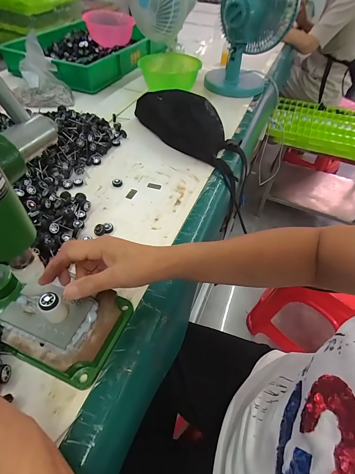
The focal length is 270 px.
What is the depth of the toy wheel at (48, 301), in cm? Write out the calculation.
Endpoints: (38, 301), (59, 301)
Real size ≈ 2.3 cm
Size in pixels = 59 − 38 = 21 px
Depth = focal length × real size / size in pixels = 270 × 2.3 / 21 = 29.6 cm
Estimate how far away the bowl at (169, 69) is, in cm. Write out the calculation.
Endpoints: (138, 64), (202, 64)
Real size ≈ 20.1 cm
Size in pixels = 202 − 138 = 64 px
Depth = focal length × real size / size in pixels = 270 × 20.1 / 64 = 84.8 cm
